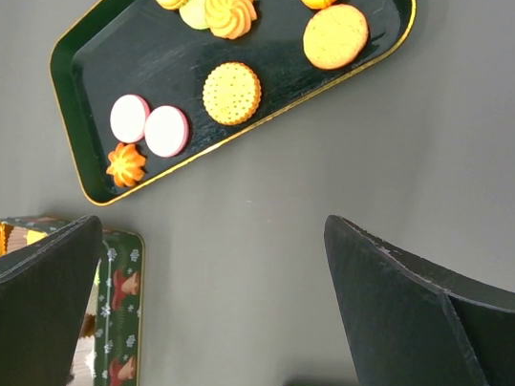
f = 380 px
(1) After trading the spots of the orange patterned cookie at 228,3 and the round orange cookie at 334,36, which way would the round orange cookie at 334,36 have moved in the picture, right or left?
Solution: Left
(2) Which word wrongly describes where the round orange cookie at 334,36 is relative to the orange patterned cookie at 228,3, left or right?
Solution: Left
